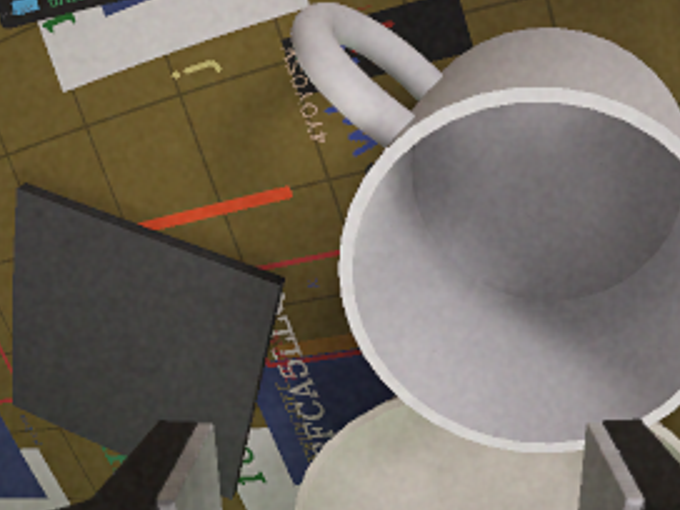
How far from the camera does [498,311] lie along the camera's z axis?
0.789 ft

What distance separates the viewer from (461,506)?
29.3cm

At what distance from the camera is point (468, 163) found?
23.7cm

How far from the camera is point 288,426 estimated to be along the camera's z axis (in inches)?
11.91

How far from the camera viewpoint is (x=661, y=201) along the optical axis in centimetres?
22.5

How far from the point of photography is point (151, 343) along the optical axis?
295mm

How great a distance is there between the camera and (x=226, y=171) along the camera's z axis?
0.26m

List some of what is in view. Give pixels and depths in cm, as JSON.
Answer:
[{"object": "mug", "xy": [526, 233], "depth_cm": 24.1}, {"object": "tile", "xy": [133, 328], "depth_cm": 29.5}]

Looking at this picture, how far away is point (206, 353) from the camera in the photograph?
0.29m
